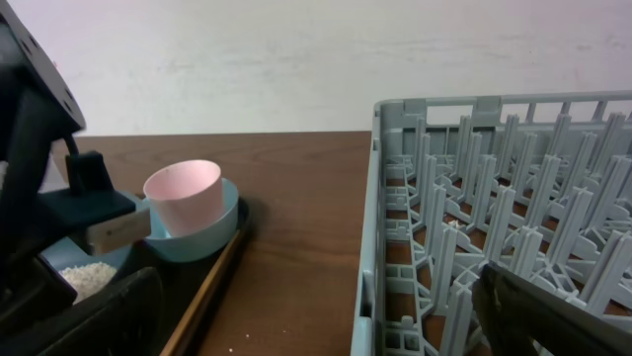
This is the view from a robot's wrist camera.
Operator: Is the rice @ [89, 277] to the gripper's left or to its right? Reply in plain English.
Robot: Left!
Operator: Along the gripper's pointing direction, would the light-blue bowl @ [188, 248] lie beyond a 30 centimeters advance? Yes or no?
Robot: no
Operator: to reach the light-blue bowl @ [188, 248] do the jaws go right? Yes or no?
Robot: no
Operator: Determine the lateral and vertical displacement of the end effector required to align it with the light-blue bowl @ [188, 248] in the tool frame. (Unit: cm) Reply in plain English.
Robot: Go 12.6 centimeters left and 12.7 centimeters down.
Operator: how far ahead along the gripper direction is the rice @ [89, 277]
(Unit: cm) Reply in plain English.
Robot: Approx. 18.1 centimeters.
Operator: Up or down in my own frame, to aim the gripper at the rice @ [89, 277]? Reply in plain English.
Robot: Go down.
